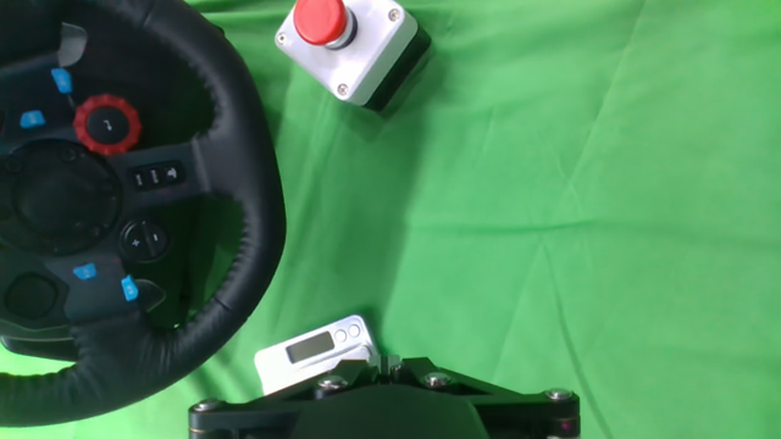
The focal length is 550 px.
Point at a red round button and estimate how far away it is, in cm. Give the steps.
Position in the image: (323, 32)
Edges: (294, 23), (347, 23)
Size in pixels = 347 - 294 = 53 px
Physical size ≈ 3.3 cm
Distance from the camera = focal length · physical size / size in pixels = 550 · 3.3 / 53 = 34.2 cm
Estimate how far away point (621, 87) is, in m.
0.376
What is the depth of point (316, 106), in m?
0.448
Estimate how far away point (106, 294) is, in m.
0.347
